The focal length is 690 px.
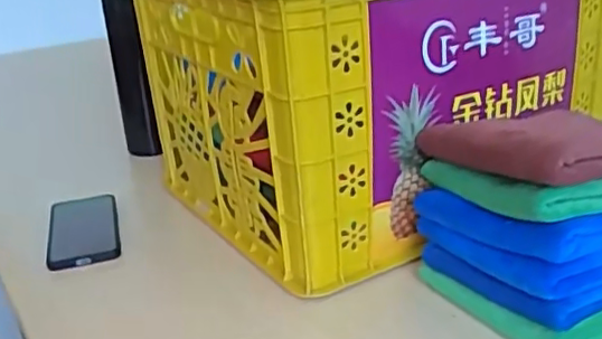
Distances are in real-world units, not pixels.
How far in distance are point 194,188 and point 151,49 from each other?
0.184 meters

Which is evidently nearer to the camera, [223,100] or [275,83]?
[275,83]

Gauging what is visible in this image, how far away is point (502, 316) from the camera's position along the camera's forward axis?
1.897 feet

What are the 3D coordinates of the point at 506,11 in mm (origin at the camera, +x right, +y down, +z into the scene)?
(217, -167, 712)

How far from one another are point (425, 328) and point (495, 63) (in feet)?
0.963

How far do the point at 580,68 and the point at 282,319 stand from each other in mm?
472

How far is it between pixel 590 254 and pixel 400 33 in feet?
0.987

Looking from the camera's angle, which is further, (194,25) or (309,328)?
(194,25)

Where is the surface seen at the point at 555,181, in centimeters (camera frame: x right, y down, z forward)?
(19.5, 0.9, 51.2)

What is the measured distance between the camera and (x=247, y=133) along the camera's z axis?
69.6cm

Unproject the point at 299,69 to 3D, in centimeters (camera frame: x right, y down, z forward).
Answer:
(-0.1, -8.5, 58.9)

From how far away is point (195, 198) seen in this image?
91.7 cm

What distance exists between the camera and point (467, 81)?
2.291ft

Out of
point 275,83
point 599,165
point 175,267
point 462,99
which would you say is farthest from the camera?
point 175,267

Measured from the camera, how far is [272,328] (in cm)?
65.2

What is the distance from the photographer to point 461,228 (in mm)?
619

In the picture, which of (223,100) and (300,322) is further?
(223,100)

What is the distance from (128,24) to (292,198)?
0.489 metres

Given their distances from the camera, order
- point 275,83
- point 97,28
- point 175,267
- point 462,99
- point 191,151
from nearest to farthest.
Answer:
1. point 275,83
2. point 462,99
3. point 175,267
4. point 191,151
5. point 97,28

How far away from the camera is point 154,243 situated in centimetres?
81.9

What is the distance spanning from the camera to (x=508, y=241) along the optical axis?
568 millimetres

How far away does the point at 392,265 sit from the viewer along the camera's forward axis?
0.718 m

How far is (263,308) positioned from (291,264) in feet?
0.168
